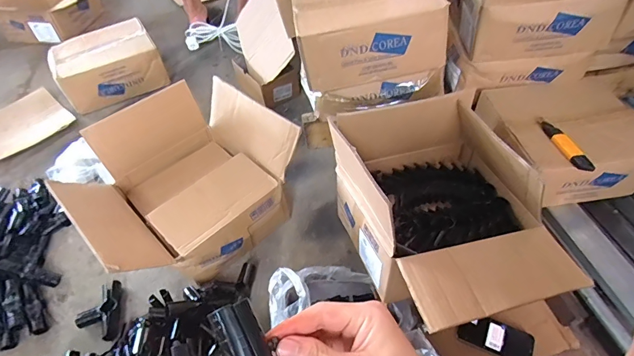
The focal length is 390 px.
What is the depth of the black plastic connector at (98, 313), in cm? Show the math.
Endpoints: (112, 280), (112, 340)
Real size ≈ 13.0 cm
Size in the image = 340 - 280 = 60 px
Depth = focal length * real size / size in the image = 390 * 13.0 / 60 = 84.5 cm
